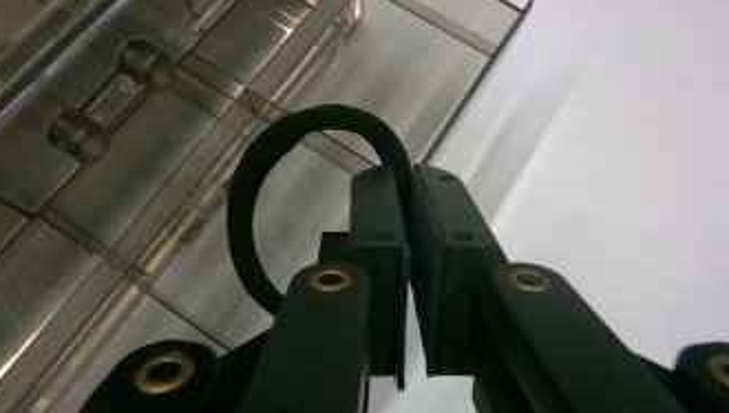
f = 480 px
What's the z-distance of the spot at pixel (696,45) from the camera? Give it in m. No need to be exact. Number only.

0.23

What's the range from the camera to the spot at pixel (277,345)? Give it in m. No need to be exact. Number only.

0.06

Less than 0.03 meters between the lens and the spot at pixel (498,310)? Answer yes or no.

no

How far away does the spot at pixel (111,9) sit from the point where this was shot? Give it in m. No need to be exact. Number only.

0.11

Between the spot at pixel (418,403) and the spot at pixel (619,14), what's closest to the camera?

spot at pixel (418,403)

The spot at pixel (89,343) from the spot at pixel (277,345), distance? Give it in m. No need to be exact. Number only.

0.15

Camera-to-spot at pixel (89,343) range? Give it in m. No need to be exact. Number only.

0.18

